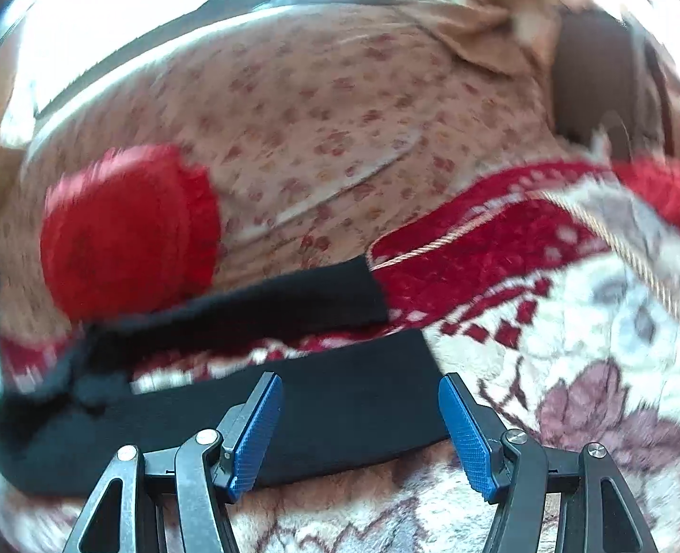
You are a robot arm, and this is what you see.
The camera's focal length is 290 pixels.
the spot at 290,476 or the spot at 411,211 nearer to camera the spot at 290,476
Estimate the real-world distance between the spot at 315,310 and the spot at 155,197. 30.7 cm
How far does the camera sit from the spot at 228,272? 47.8 cm
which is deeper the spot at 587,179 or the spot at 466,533 the spot at 587,179
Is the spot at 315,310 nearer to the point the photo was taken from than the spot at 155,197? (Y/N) Y
